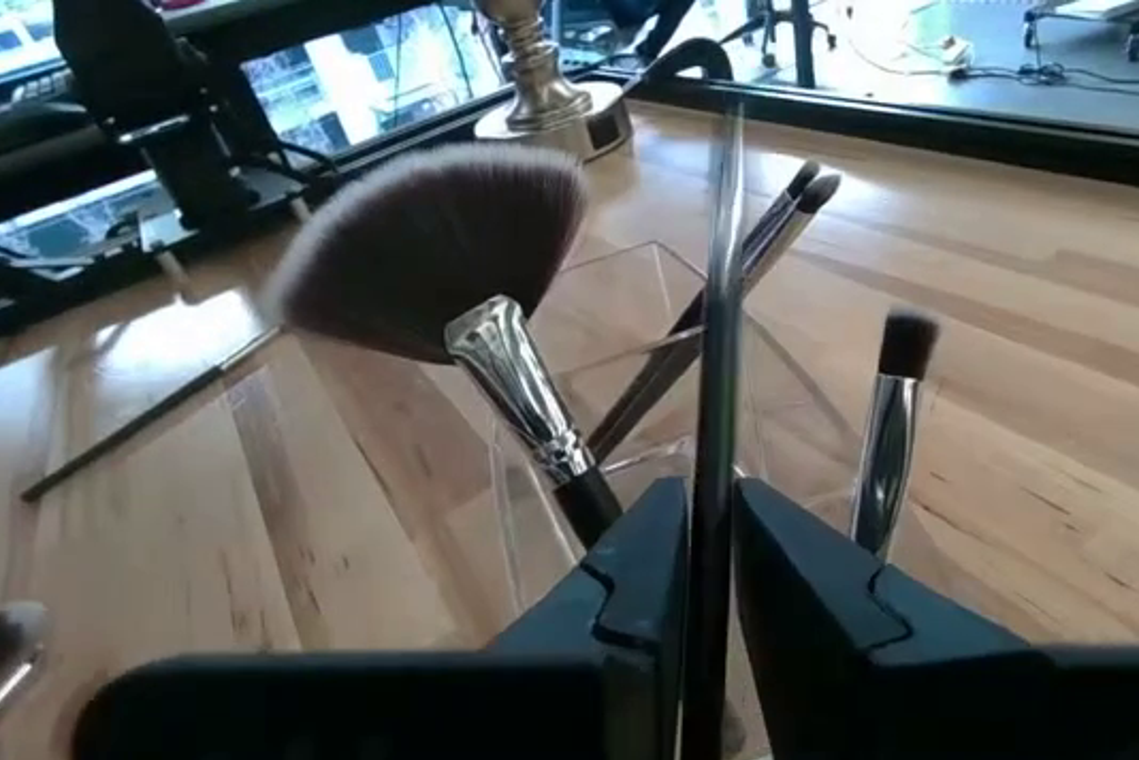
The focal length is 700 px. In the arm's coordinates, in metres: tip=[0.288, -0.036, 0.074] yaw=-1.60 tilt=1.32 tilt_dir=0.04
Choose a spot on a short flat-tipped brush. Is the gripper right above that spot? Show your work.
Short flat-tipped brush: at (890, 417)
Going straight down, the gripper lands: below the picture
Gap right in the picture ≈ 0.029 m
Gap up in the picture ≈ 0.007 m
Picture right, in the arm's axes = (cos(yaw), sin(yaw)) = (cos(-1.60), sin(-1.60)) = (-0.029, -1.000)
Picture up, in the arm's axes = (-sin(yaw), cos(yaw)) = (1.000, -0.029)
Move = gap right × picture right + gap up × picture up = 0.029 × (-0.029, -1.000) + 0.007 × (1.000, -0.029) = (0.006, -0.029) m
New position = tip + move = (0.288, -0.036) + (0.006, -0.029) = (0.294, -0.065) m
Length of the move = √(0.006² + (-0.029)²) = 0.030 m
Lined up (within 0.02 m)? 0.030 ≥ 0.02, so no
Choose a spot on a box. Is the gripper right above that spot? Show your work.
Box: at (640, 321)
Going straight down, the gripper lands: below the picture
Gap right in the picture ≈ -0.039 m
Gap up in the picture ≈ 0.212 m
Picture right, in the arm's axes = (cos(yaw), sin(yaw)) = (cos(-1.60), sin(-1.60)) = (-0.029, -1.000)
Picture up, in the arm's axes = (-sin(yaw), cos(yaw)) = (1.000, -0.029)
Move = gap right × picture right + gap up × picture up = -0.039 × (-0.029, -1.000) + 0.212 × (1.000, -0.029) = (0.213, 0.033) m
New position = tip + move = (0.288, -0.036) + (0.213, 0.033) = (0.501, -0.003) m
Length of the move = √(0.213² + 0.033²) = 0.216 m
Lined up (within 0.02 m)? 0.216 ≥ 0.02, so no
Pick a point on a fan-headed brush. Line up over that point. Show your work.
Fan-headed brush: at (431, 265)
Going straight down, the gripper lands: below the picture
Gap right in the picture ≈ -0.054 m
Gap up in the picture ≈ 0.062 m
Picture right, in the arm's axes = (cos(yaw), sin(yaw)) = (cos(-1.60), sin(-1.60)) = (-0.029, -1.000)
Picture up, in the arm's axes = (-sin(yaw), cos(yaw)) = (1.000, -0.029)
Move = gap right × picture right + gap up × picture up = -0.054 × (-0.029, -1.000) + 0.062 × (1.000, -0.029) = (0.064, 0.052) m
New position = tip + move = (0.288, -0.036) + (0.064, 0.052) = (0.352, 0.016) m
Length of the move = √(0.064² + 0.052²) = 0.082 m
Lined up to begin with (within 0.02 m)? 0.082 ≥ 0.02, so no
